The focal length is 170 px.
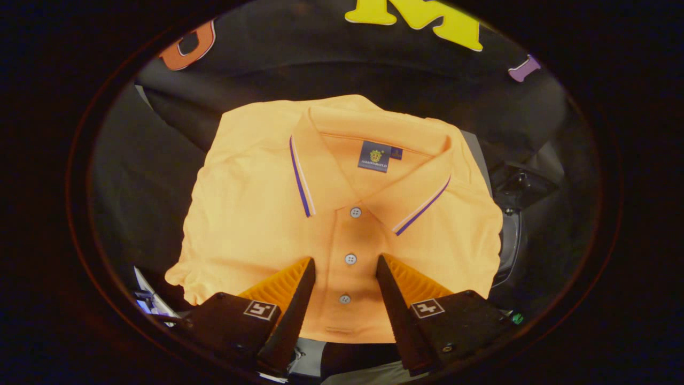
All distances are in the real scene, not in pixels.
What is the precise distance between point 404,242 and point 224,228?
0.17 meters

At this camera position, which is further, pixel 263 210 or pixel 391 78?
pixel 391 78

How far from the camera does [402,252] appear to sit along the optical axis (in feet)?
0.46

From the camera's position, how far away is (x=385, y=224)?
0.468 feet

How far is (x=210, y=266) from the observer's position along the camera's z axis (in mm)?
127

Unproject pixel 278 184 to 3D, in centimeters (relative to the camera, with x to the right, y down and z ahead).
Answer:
(-6.4, -1.6, 15.6)

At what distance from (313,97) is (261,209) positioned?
41.1 centimetres

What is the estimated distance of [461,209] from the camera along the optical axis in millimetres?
153

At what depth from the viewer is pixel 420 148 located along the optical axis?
0.16 meters

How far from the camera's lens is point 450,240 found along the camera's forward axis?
14.4cm

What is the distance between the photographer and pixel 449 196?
15.5cm

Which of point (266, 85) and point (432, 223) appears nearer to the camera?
point (432, 223)

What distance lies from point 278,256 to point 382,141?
154 millimetres

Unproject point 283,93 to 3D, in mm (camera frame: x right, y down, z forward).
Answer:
(-173, -332, 375)

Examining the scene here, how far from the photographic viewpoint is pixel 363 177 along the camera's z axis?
15.3 cm

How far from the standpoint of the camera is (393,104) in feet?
1.35

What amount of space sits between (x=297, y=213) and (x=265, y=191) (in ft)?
0.13

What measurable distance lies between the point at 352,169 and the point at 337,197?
0.108 feet

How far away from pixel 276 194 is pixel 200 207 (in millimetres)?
103

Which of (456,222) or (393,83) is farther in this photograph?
(393,83)

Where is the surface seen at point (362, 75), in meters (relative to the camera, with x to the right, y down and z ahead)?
(0.039, -0.359, 0.333)
